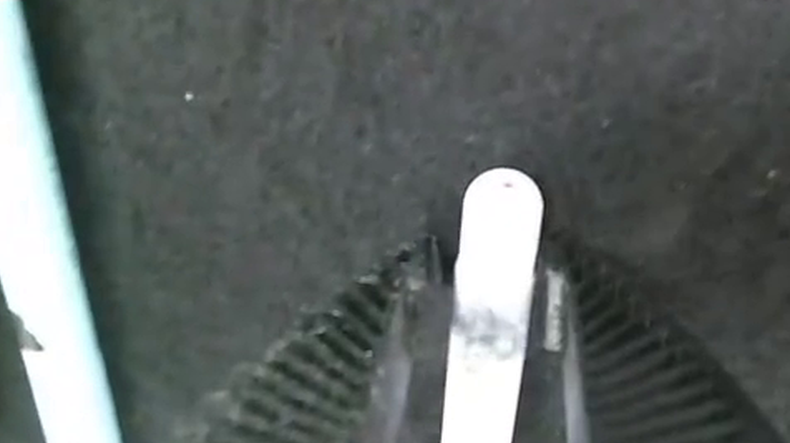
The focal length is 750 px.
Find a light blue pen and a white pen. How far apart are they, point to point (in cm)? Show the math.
Light blue pen: pixel (24, 226), depth ≈ 11.6 cm
White pen: pixel (492, 276), depth ≈ 11.6 cm
Offset across the image ≈ 7.2 cm
Depth offset = 11.6 - 11.6 = 0.0 cm
Distance = √(offset across the image² + depth offset²) = √(7.2² + 0.0²) = 7.2 cm
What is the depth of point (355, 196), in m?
0.11
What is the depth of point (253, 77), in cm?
10.3
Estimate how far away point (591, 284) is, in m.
0.11
